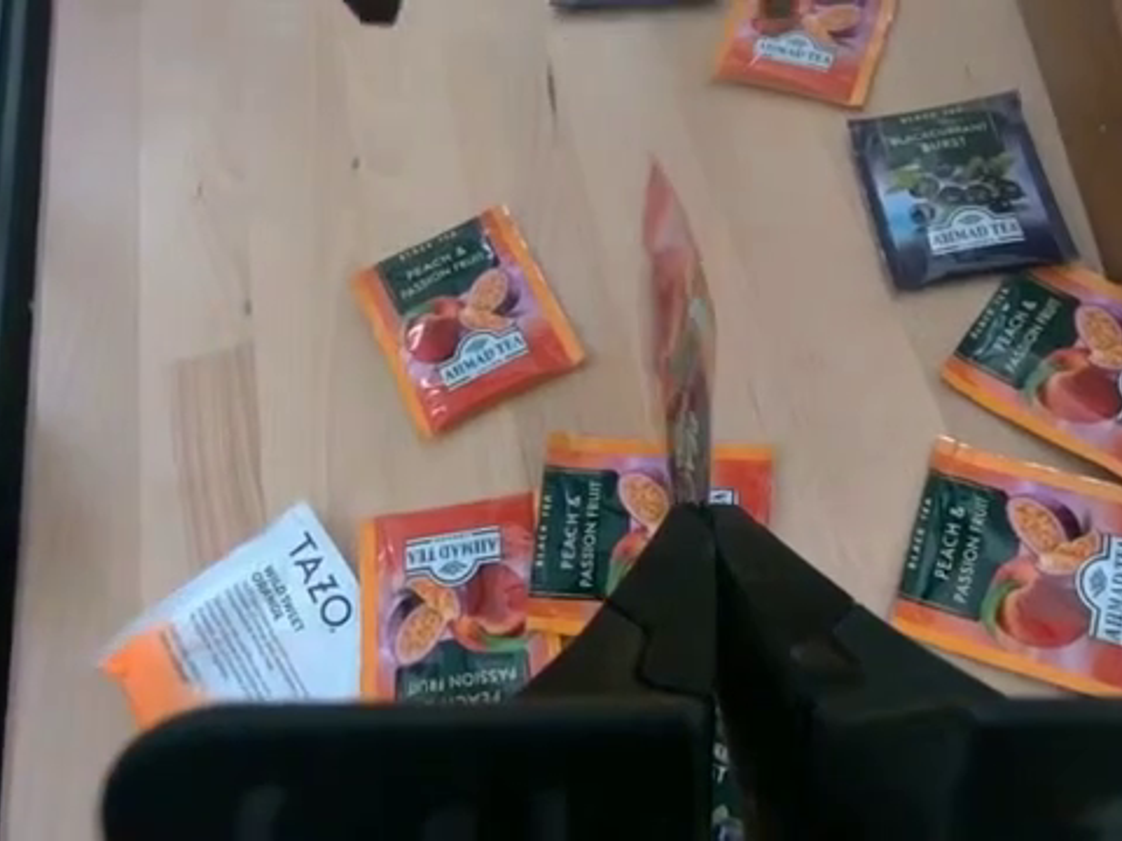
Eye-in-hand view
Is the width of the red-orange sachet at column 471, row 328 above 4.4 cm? yes
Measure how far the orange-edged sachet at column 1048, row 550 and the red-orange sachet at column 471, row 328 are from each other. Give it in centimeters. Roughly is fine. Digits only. 20
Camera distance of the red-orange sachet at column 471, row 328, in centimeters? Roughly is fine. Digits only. 28
